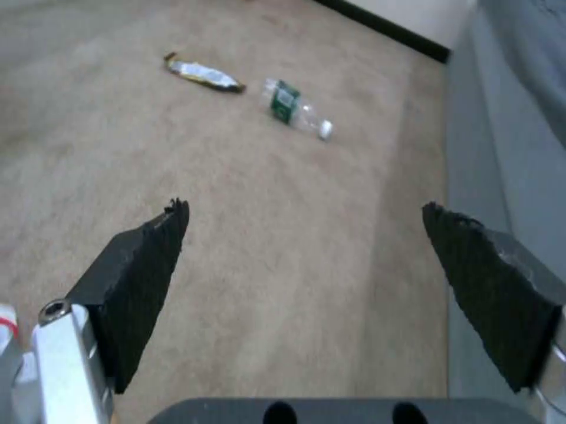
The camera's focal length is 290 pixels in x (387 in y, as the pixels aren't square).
Compute the depth of the spot at (261, 364) in camera coordinates.
37 cm
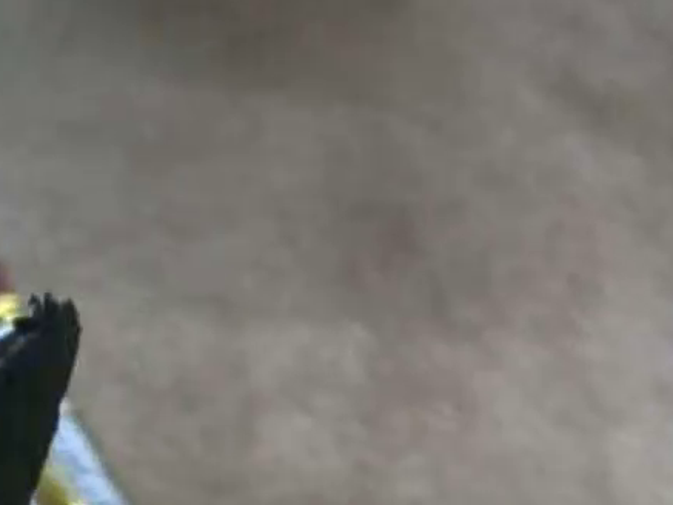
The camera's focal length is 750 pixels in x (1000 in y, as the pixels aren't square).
Compute the depth of the spot at (182, 222) in camera coordinates.
32 cm
